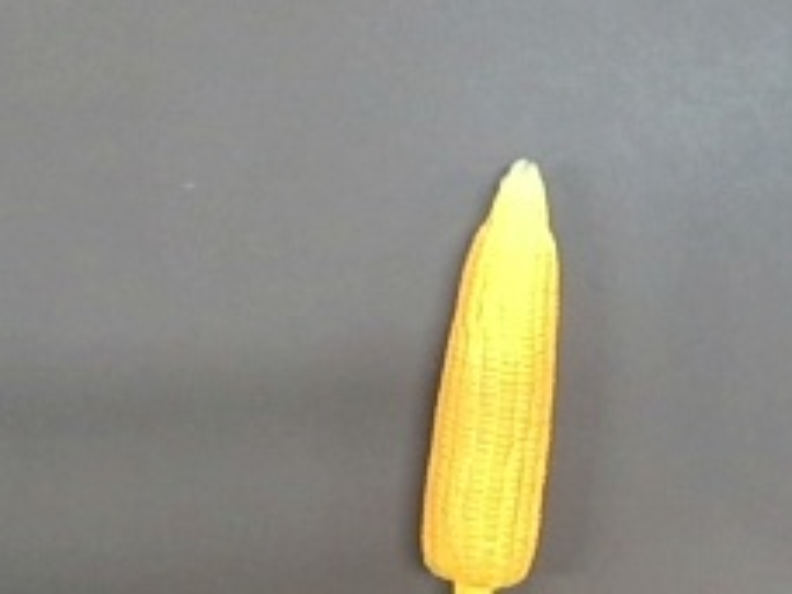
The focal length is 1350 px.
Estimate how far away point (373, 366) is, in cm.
59.7
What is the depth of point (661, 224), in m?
0.585
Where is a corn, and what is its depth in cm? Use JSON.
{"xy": [481, 488], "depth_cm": 57.2}
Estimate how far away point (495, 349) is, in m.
0.564
